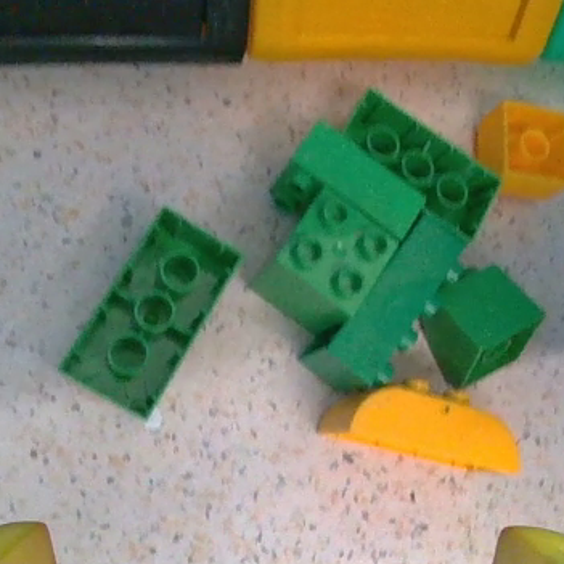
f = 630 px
<question>After exchanging the two side halves of this picture, would the left half contain the small orange brick located at x=524, y=145?</question>
<answer>Yes.</answer>
<question>If your gaze crosses the photo side to side and lands on the half-round yellow brick located at x=425, y=429 earlier than the small orange brick located at x=524, y=145, which edge is it heading toward, right or left?</question>
<answer>Right.</answer>
